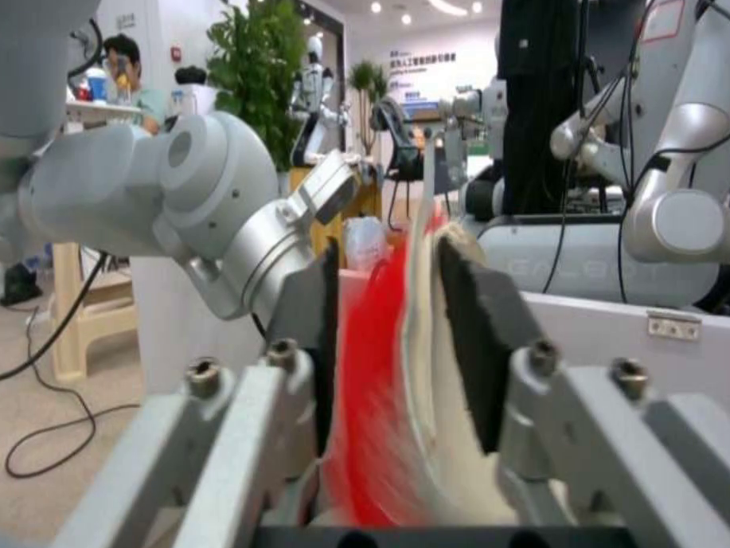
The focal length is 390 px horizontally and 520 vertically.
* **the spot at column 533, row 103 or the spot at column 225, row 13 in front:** The spot at column 533, row 103
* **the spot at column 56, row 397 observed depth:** 1.2m
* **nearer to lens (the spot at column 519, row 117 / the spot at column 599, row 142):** The spot at column 599, row 142
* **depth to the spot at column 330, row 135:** 3.9m
